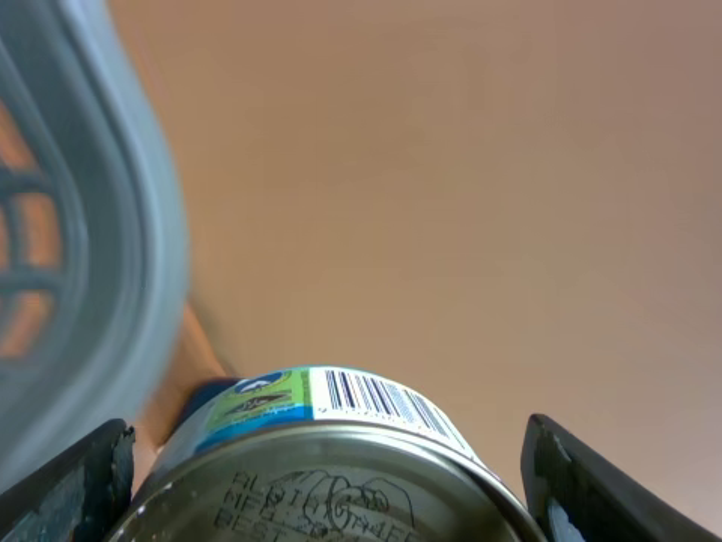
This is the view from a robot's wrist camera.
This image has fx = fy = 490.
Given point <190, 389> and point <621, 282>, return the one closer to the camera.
point <621, 282>
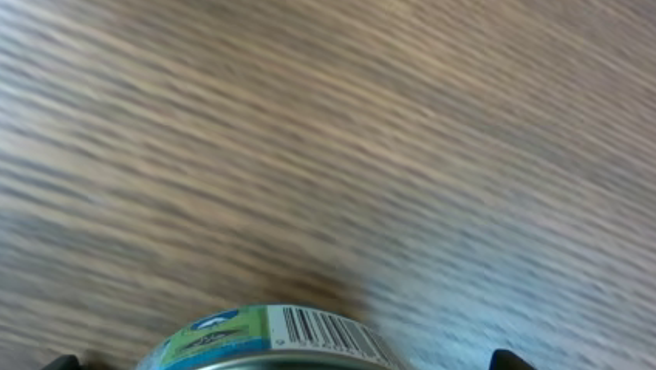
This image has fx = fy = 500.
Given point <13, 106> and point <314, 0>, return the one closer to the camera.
point <13, 106>
